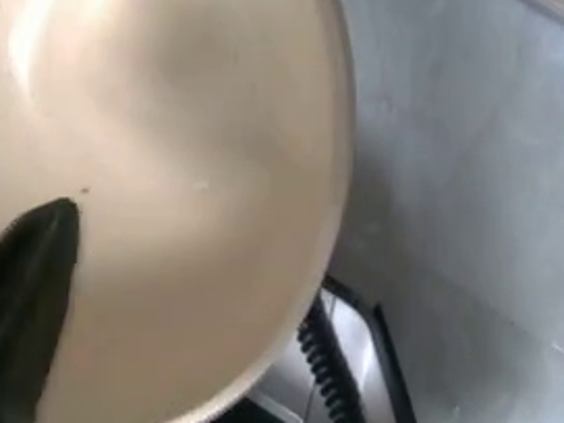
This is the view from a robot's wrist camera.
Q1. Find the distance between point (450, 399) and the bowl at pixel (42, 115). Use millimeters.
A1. My estimate is 591mm.

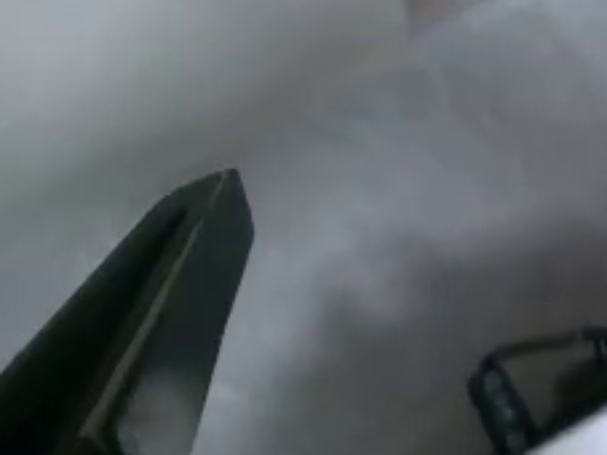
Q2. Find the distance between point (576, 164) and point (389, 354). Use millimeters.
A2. My estimate is 222mm.

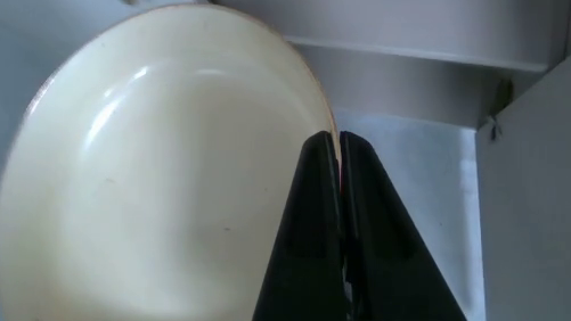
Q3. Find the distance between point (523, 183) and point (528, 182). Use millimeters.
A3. My estimate is 17mm.

